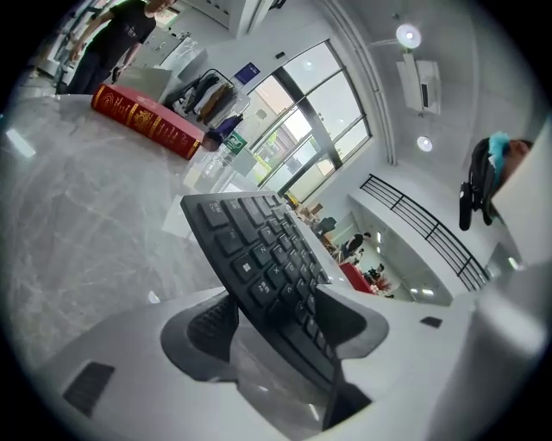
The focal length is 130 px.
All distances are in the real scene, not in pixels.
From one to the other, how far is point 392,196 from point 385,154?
1.865 m

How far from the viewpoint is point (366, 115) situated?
3.053m

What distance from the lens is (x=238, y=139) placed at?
1.174 ft

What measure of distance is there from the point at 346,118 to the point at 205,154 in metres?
4.639

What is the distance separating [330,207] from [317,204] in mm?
1044

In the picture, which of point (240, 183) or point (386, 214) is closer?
point (240, 183)

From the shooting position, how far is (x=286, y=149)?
10.640ft

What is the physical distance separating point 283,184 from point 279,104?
214.6cm

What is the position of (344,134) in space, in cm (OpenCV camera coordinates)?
(213.1, -275.2, 338.4)

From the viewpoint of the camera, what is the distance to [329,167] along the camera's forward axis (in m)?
4.015

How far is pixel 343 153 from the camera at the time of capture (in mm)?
3841

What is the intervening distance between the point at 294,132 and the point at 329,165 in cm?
170.0

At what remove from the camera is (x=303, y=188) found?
4136 millimetres

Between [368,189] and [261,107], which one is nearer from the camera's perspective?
[261,107]

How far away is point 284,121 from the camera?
108.15 inches

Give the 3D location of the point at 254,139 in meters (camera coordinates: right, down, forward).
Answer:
(-0.521, -1.961, 2.753)

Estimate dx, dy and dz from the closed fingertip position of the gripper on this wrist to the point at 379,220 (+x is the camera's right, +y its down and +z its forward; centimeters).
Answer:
(336.0, -10.9, 350.3)

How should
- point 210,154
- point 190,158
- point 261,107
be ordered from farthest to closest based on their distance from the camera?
point 261,107 > point 210,154 > point 190,158

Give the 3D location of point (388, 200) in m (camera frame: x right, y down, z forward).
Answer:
(3.775, -0.731, 3.585)

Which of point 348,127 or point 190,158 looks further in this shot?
point 348,127

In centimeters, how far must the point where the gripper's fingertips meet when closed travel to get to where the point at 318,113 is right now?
417.6

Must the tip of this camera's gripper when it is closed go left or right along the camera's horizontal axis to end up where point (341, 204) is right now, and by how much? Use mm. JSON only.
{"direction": "right", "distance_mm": 2531}

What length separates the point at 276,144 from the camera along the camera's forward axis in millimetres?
3065

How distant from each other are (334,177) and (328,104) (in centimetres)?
220.9

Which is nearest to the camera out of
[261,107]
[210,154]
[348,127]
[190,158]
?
[190,158]

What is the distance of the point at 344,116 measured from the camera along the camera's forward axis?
3032 millimetres
